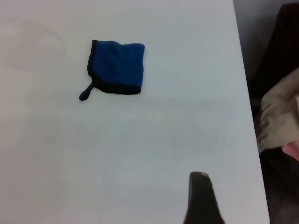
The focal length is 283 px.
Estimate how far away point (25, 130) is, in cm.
49.9
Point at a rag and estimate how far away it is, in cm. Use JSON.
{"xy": [117, 67], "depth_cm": 55.4}
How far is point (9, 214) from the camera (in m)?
0.435
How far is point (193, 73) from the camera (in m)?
0.566
